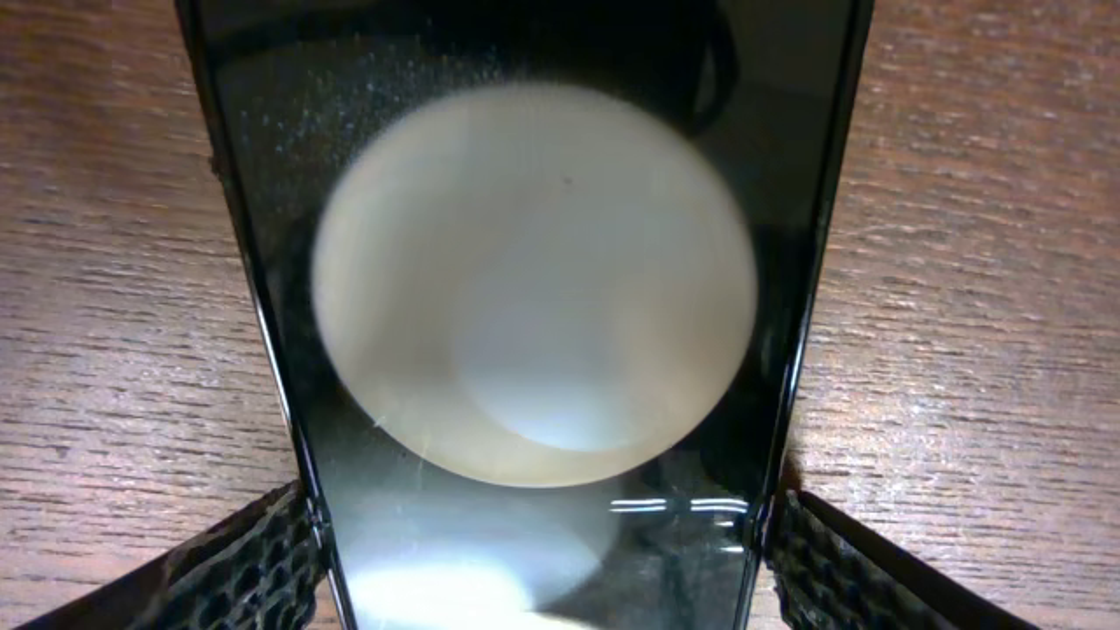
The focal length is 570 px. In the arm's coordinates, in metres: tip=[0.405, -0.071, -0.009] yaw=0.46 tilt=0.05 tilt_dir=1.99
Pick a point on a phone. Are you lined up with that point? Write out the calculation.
Phone: pixel (623, 552)
Going straight down, the gripper lands at: (556, 517)
Gap right in the picture ≈ 0.012 m
Gap up in the picture ≈ -0.007 m
Picture right, in the arm's axes = (cos(yaw), sin(yaw)) = (cos(0.46), sin(0.46)) = (0.896, 0.444)
Picture up, in the arm's axes = (-sin(yaw), cos(yaw)) = (-0.444, 0.896)
Move = gap right × picture right + gap up × picture up = 0.012 × (0.896, 0.444) + (-0.007) × (-0.444, 0.896) = (0.014, -0.001) m
Goal = tip + move = (0.405, -0.071) + (0.014, -0.001) = (0.419, -0.072) m
Distance to move = √(0.014² + (-0.001)²) = 0.014 m
Lined up (within 0.02 m)? 0.014 < 0.02, so yes
